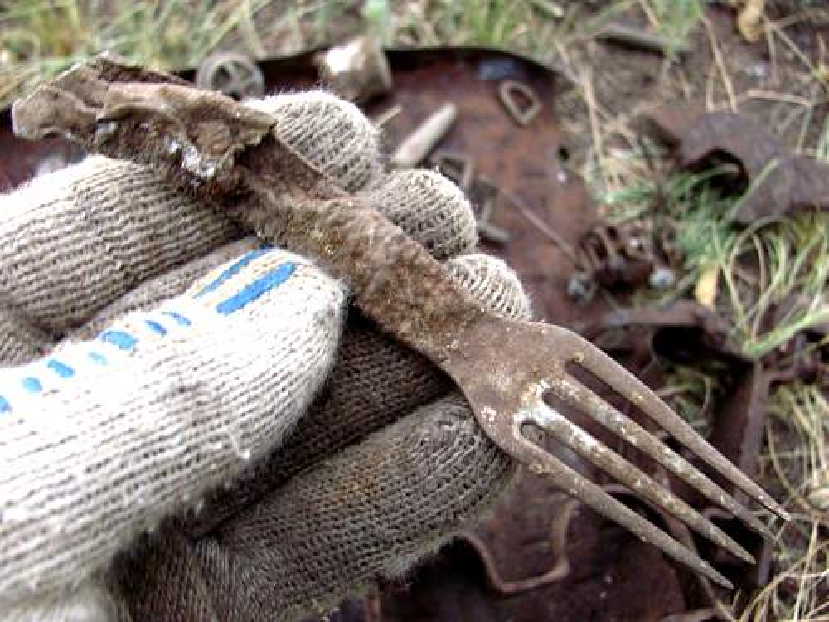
Which is physically bigger? the fork tine at pixel x=630, y=475 or the rusty fork at pixel x=398, y=291
The rusty fork.
I'd like to know the width of the fork tine at pixel x=630, y=475. Measure in cm.
Roughly 0.4 cm.
Tell me the distance between the camera and the fork tine at pixel x=630, y=475. Measure in cm.
Roughly 28.4 cm.
